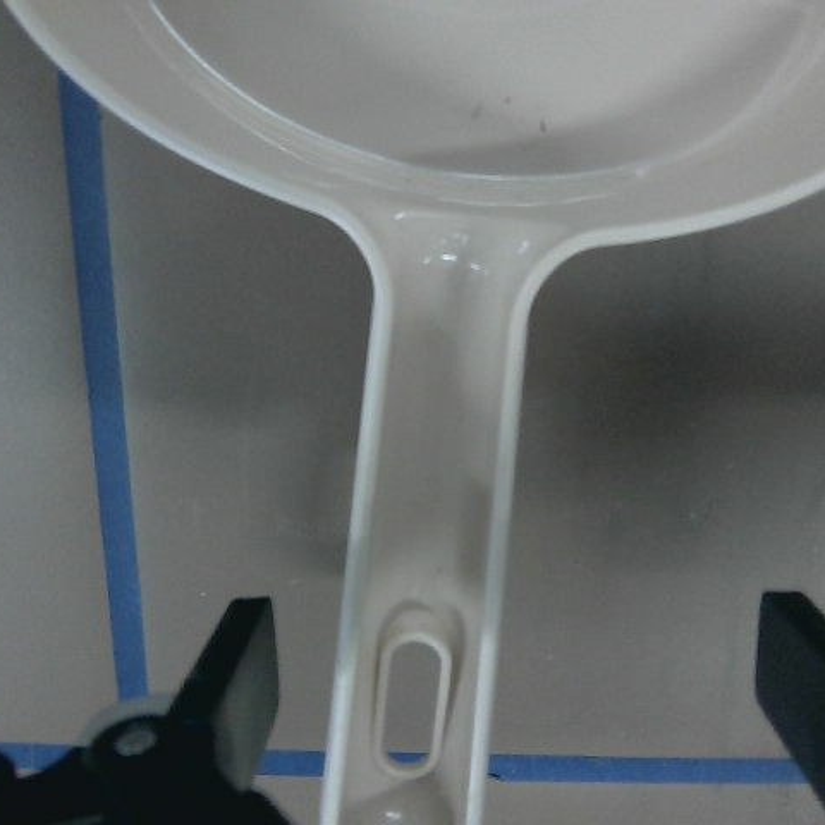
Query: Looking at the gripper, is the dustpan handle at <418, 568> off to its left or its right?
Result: left
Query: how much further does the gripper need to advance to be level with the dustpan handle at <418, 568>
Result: 7 mm
